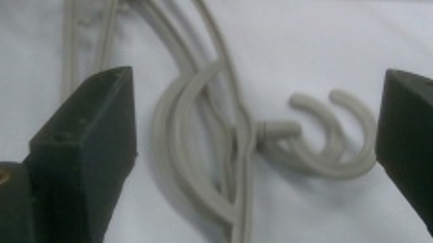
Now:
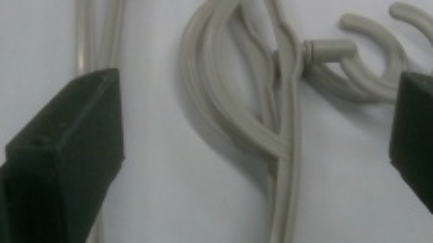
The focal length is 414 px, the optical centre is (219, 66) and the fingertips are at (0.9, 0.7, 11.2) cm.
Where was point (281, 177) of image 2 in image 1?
[234, 240]
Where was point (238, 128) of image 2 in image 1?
[199, 196]
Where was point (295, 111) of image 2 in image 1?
[248, 182]
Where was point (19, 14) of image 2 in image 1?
[9, 80]
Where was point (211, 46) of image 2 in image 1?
[180, 121]
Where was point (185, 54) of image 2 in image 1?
[157, 124]
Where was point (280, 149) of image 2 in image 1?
[234, 215]
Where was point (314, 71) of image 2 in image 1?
[266, 146]
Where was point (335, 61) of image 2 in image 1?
[283, 139]
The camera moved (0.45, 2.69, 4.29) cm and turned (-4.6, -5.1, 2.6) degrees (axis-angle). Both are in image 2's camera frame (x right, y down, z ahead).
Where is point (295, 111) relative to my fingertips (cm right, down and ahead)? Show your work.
Match in image 1: (248, 182)
Lens distortion: small
Corrected for the turn = (248, 182) rotated by (4.6, 5.1, -2.6) degrees = (289, 146)
Disparity in y = 146 - 111 = 35 px
Pixels from centre = 146 - 66 = 80 px
Depth = (focal length · move down - pixels from centre · move ahead) / disparity = (414 · 2.69 - 80 · 4.29) / 35 = (1113.66 - 343.2) / 35 = 770.46 / 35 = 22.0 cm
Right of the camera = (x - centre x) · depth / focal length = (295 - 219) · 22.0 / 414 = 4.0 cm
Down from the camera = (y - centre y) · depth / focal length = (111 - 66) · 22.0 / 414 = 2.4 cm
From the fingertips = (right, down, depth) - fingertips = (4.0, 2.4, 22.0) - (0.9, 0.7, 11.2) = (3.1, 1.7, 10.8) cm
Would the fingertips close on that exact spot? no
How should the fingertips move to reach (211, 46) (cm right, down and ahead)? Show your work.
Match in image 1: (180, 121)
Lens distortion: small
Corrected for the turn = (180, 121) rotated by (4.6, 5.1, -2.6) degrees = (219, 88)
Disparity in y = 88 - 46 = 42 px
Pixels from centre = 88 - 66 = 22 px
Depth = (focal length · move down - pixels from centre · move ahead) / disparity = (414 · 2.69 - 22 · 4.29) / 42 = (1113.66 - 94.38) / 42 = 1019.28 / 42 = 24.3 cm
Right of the camera = (x - centre x) · depth / focal length = (211 - 219) · 24.3 / 414 = -0.5 cm
Down from the camera = (y - centre y) · depth / focal length = (46 - 66) · 24.3 / 414 = -1.2 cm
From the fingertips = (right, down, depth) - fingertips = (-0.5, -1.2, 24.3) - (0.9, 0.7, 11.2) = (-1.4, -1.9, 13.1) cm
Would the fingertips close on that exact spot? no
